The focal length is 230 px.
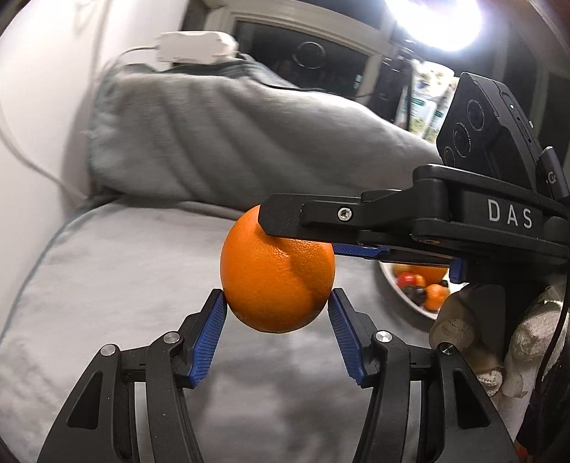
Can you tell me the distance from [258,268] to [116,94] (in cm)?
31.7

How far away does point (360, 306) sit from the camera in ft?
0.841

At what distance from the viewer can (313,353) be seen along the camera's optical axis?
194 millimetres

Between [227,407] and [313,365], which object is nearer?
[227,407]

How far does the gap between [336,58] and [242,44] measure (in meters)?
0.448

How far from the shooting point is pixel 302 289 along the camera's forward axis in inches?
4.14

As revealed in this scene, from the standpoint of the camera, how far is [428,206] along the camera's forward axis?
5.1 cm

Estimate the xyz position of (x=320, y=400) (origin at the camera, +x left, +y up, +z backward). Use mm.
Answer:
(-32, -145, -155)

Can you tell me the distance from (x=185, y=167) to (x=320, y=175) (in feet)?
0.603

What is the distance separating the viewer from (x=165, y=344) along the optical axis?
0.069 meters

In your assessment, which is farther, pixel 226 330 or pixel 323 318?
pixel 323 318

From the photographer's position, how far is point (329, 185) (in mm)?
299

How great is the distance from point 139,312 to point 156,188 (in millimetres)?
183

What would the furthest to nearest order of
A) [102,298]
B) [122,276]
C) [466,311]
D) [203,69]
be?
[203,69] > [122,276] > [102,298] > [466,311]

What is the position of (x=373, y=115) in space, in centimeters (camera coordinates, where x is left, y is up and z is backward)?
(-12.4, 16.1, -27.1)

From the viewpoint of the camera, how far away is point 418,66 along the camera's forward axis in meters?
0.393

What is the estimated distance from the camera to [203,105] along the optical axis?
0.236 m

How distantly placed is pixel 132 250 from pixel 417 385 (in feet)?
1.182

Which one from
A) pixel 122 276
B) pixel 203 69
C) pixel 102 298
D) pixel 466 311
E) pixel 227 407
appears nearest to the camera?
pixel 466 311

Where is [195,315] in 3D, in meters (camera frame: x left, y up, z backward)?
(0.040, -0.037, -0.091)

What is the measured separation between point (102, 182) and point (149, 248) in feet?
0.426

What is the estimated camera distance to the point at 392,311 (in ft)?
0.847

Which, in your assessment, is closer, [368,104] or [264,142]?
[264,142]
